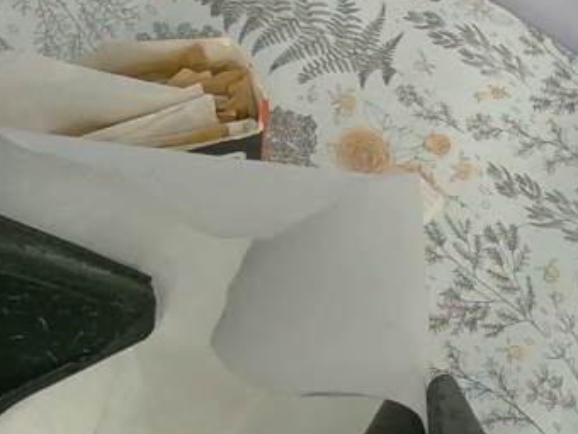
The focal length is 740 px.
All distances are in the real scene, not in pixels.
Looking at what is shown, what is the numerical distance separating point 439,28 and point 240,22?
152 millimetres

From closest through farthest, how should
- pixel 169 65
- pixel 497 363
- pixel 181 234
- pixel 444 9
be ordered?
pixel 181 234, pixel 169 65, pixel 497 363, pixel 444 9

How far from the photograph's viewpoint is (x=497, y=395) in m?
0.481

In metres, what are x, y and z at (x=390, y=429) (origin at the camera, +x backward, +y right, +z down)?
(-0.105, 0.015, 0.031)

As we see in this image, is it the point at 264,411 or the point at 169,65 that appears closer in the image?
the point at 264,411

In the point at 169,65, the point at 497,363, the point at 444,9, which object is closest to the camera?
the point at 169,65

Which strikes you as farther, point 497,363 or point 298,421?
point 497,363

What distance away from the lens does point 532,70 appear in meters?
0.580

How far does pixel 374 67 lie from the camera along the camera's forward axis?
1.856ft

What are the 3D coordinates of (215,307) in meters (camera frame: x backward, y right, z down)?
(-0.156, -0.015, 0.019)

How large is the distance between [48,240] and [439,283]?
404mm

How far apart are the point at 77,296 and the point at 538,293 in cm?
43.5

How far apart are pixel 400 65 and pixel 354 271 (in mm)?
451

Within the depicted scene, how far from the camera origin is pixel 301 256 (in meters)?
0.146

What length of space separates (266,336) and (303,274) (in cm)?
1.5

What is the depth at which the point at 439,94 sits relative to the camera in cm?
56.3

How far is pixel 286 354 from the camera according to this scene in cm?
14.6

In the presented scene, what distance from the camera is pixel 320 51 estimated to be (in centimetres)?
56.6

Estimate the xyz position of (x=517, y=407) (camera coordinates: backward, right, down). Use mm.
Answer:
(-479, 156, 130)

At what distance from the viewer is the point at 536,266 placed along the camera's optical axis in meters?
0.519

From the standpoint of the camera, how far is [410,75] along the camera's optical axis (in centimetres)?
56.7

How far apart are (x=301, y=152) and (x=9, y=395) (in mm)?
409
